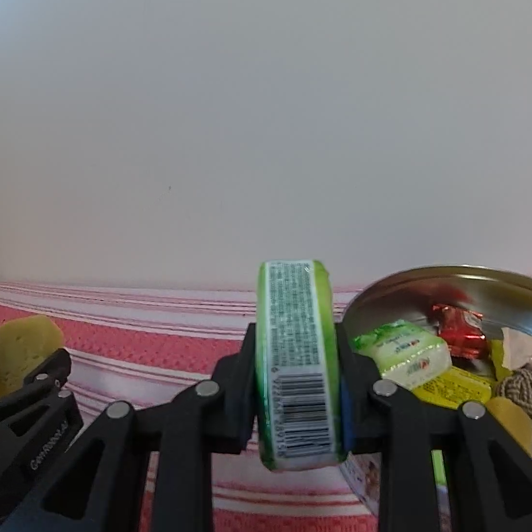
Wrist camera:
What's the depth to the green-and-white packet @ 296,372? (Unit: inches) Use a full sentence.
The camera is separated from the green-and-white packet @ 296,372 by 3.5 inches.
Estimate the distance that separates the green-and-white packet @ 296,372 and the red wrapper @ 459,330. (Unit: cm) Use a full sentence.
A string stretched from the green-and-white packet @ 296,372 to the red wrapper @ 459,330 would measure 22.2 centimetres.
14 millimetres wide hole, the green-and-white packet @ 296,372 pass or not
No
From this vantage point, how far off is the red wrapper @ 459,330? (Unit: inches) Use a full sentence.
The range from the camera to the red wrapper @ 459,330 is 9.7 inches.
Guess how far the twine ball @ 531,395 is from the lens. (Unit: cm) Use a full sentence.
Looking through the camera, the twine ball @ 531,395 is about 14.7 centimetres away.
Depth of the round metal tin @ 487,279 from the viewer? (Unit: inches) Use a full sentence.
Looking through the camera, the round metal tin @ 487,279 is about 10.3 inches away.
